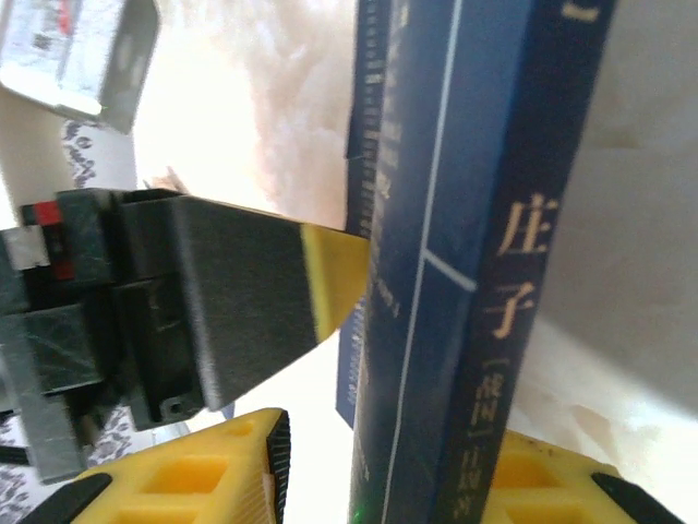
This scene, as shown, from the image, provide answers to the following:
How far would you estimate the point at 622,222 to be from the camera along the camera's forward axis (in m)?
0.095

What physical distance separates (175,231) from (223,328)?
0.028m

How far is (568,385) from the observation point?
11.2 cm

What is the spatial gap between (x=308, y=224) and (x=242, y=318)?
0.101ft

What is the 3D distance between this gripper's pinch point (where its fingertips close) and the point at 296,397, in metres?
0.160

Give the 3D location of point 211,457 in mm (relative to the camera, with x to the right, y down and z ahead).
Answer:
(-23, 31, 70)

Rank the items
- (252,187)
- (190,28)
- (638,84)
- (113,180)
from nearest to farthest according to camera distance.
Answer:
1. (638,84)
2. (252,187)
3. (190,28)
4. (113,180)

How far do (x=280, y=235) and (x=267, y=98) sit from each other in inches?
4.96

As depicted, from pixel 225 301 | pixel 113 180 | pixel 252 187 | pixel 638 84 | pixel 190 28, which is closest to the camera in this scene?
pixel 638 84

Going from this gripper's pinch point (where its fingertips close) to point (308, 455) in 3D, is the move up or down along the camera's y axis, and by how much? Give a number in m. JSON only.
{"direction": "down", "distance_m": 0.072}

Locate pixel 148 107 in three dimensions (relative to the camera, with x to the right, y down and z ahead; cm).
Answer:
(-18.6, -14.8, 39.6)

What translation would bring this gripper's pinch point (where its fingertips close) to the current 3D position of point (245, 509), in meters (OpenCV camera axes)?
(-0.017, 0.002, -0.027)

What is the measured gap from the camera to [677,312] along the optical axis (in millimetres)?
90

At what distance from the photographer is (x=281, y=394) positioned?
0.260 m

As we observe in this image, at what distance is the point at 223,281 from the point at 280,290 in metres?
0.016

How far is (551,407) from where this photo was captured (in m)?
0.117

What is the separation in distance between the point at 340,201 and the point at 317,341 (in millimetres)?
73

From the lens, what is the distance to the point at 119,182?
516mm

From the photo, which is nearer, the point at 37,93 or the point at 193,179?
the point at 37,93

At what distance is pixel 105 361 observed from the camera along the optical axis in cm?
10.1

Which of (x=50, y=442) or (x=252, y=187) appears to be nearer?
(x=50, y=442)

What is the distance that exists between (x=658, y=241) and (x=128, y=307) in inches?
4.97

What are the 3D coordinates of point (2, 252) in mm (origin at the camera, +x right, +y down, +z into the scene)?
(-74, -3, 91)

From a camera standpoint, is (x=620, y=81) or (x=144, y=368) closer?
(x=620, y=81)

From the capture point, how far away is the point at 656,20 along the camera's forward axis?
0.085 m

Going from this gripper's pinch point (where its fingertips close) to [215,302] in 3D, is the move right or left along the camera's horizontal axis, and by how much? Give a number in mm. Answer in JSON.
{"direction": "left", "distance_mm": 36}

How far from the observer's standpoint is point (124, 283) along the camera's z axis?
0.367 feet
